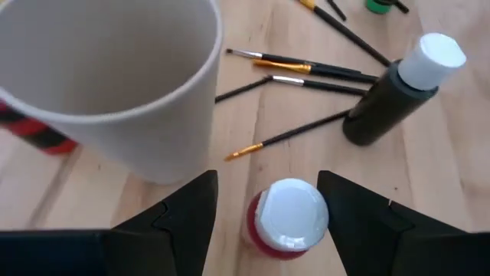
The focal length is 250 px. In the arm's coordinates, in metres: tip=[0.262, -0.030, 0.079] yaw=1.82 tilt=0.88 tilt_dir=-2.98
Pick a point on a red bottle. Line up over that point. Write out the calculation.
Red bottle: at (287, 218)
Going straight down, the gripper lands at: (269, 183)
Gap right in the picture ≈ 0.005 m
Gap up in the picture ≈ -0.018 m
Picture right, in the arm's axes = (cos(yaw), sin(yaw)) = (cos(1.82), sin(1.82)) = (-0.247, 0.969)
Picture up, in the arm's axes = (-sin(yaw), cos(yaw)) = (-0.969, -0.247)
Move = gap right × picture right + gap up × picture up = 0.005 × (-0.247, 0.969) + (-0.018) × (-0.969, -0.247) = (0.016, 0.009) m
Target = tip + move = (0.262, -0.030) + (0.016, 0.009) = (0.278, -0.021) m
Length of the move = √(0.016² + 0.009²) = 0.018 m
Lined up to begin with (within 0.02 m)? 0.018 < 0.02, so yes
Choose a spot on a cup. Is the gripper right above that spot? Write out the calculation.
Cup: at (107, 85)
Going straight down, the gripper lands at: (269, 183)
Gap right in the picture ≈ -0.093 m
Gap up in the picture ≈ 0.065 m
Picture right, in the arm's axes = (cos(yaw), sin(yaw)) = (cos(1.82), sin(1.82)) = (-0.247, 0.969)
Picture up, in the arm's axes = (-sin(yaw), cos(yaw)) = (-0.969, -0.247)
Move = gap right × picture right + gap up × picture up = -0.093 × (-0.247, 0.969) + 0.065 × (-0.969, -0.247) = (-0.040, -0.106) m
Target = tip + move = (0.262, -0.030) + (-0.040, -0.106) = (0.222, -0.136) m
Length of the move = √((-0.040)² + (-0.106)²) = 0.113 m
Lined up (within 0.02 m)? 0.113 ≥ 0.02, so no
